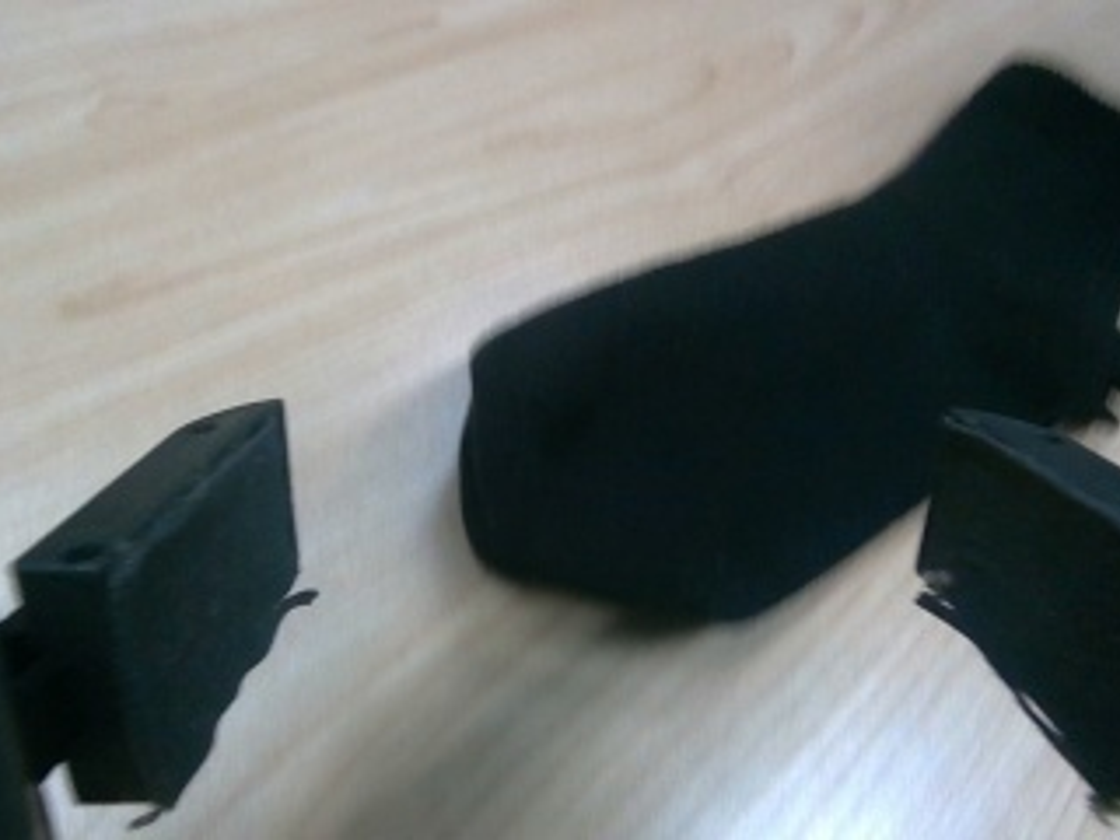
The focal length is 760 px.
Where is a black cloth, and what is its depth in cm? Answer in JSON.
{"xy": [705, 411], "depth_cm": 17.0}
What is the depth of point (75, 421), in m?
0.151
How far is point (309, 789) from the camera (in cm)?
12.5
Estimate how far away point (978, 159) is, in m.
0.246
